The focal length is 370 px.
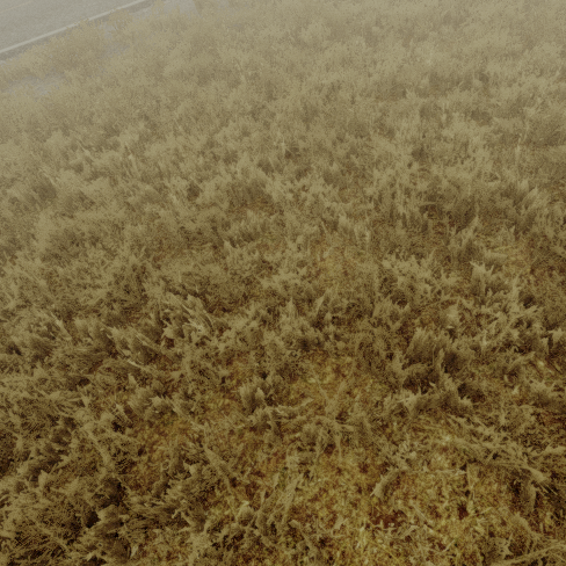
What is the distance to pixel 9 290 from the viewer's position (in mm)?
3988

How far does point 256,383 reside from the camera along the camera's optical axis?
291cm

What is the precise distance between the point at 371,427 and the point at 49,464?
2548 millimetres

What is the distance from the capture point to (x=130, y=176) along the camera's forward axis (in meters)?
5.10

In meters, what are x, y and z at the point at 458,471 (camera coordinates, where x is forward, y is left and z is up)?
(2.53, -1.20, -1.28)

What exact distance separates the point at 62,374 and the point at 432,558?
10.2 ft

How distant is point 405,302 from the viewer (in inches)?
133

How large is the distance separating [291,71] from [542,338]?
18.1 feet

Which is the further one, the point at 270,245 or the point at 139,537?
the point at 270,245

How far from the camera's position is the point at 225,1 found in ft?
29.7

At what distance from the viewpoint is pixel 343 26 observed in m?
6.43

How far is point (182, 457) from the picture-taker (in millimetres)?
2847

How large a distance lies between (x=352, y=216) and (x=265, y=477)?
2.70 m

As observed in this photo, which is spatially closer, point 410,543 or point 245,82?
point 410,543

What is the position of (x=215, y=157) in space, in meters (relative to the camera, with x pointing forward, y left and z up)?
(5.37, 0.98, 1.83)

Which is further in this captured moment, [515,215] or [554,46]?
[554,46]

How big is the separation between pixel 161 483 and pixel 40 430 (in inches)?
53.5

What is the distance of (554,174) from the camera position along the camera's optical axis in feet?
12.2

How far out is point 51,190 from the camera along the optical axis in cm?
547

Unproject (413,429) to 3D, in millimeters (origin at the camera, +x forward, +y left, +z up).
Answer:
(2735, -964, -1077)

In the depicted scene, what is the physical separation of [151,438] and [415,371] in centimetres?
217

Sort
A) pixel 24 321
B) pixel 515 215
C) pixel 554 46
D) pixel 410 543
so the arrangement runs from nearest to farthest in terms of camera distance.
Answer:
pixel 410 543, pixel 515 215, pixel 24 321, pixel 554 46

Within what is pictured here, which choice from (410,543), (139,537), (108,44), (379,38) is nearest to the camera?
(410,543)
